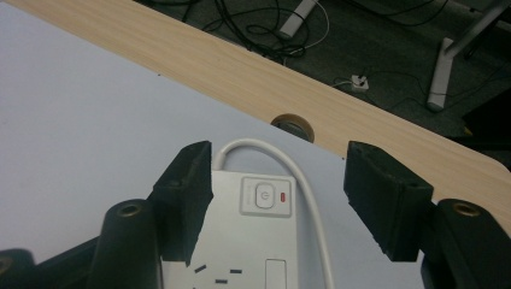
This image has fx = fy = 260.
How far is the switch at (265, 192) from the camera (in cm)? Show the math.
Real span ≈ 1.8 cm
Edges: (265, 183), (265, 207)
Apparent span = 207 − 183 = 24 px
Distance from the camera = focal length × real span ÷ apparent span = 260 × 1.8 ÷ 24 = 19.5 cm
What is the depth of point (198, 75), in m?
0.30
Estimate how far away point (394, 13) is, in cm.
149.0
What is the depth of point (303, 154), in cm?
24.4
